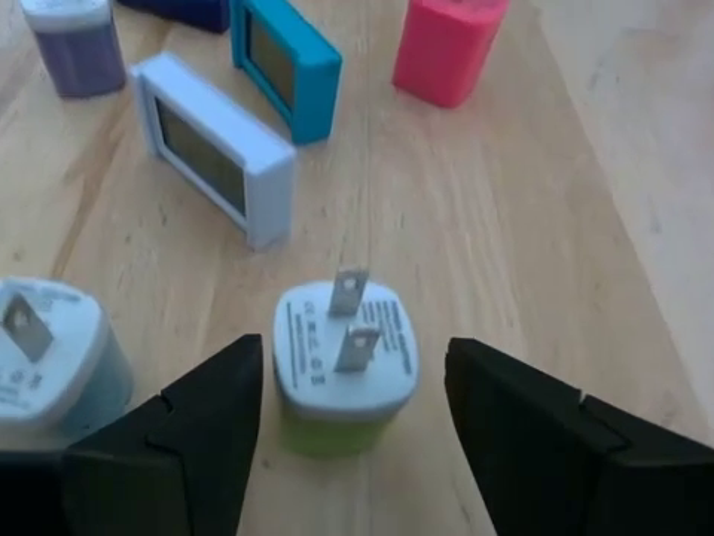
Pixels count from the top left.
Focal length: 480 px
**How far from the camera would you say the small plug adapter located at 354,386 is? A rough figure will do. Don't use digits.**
Four inches.

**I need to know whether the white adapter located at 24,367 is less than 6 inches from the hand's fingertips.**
Yes.

